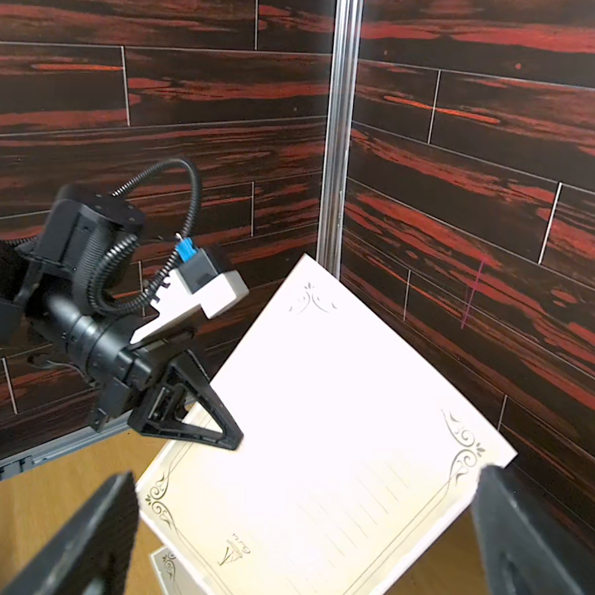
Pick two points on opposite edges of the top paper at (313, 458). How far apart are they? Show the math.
Actual size ~ 25.1 cm
Endpoints: (198, 582), (413, 351)
Size in the image = sqrt((413 - 198)**2 + (582 - 351)**2) = 316 px
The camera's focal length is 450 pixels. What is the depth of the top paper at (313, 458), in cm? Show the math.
Depth = focal length * actual size / size in the image = 450 * 25.1 / 316 = 35.7 cm
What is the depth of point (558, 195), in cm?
58.7
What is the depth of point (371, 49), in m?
0.828
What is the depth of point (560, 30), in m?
0.551
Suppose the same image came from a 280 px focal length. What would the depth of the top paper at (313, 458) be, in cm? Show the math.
Depth = focal length * actual size / size in the image = 280 * 25.1 / 316 = 22.2 cm
